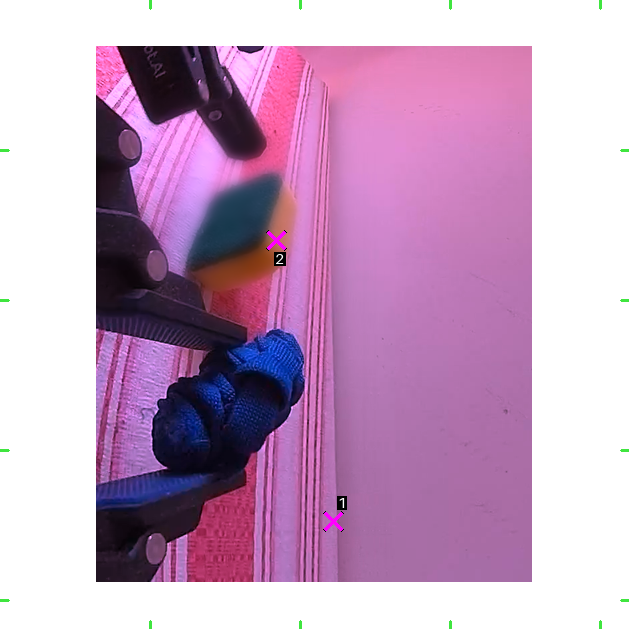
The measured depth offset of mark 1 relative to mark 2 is 66 mm.
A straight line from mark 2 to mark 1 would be 198 mm long.
